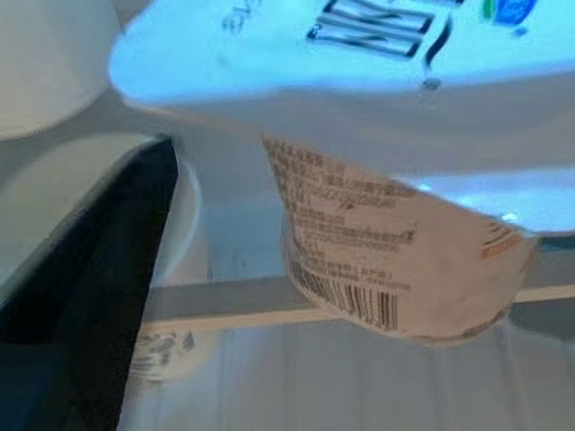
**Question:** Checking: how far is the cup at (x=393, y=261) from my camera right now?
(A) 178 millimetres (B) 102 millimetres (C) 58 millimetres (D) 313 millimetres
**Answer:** B

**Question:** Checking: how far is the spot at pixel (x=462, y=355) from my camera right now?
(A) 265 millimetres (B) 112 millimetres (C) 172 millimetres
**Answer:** A

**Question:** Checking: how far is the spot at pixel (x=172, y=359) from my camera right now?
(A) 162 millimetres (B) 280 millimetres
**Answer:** B

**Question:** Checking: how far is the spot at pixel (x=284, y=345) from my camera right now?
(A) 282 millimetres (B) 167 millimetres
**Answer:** A

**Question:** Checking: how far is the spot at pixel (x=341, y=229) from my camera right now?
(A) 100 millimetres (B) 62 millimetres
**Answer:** A

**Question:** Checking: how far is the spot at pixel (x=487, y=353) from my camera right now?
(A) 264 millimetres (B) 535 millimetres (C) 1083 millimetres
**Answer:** A

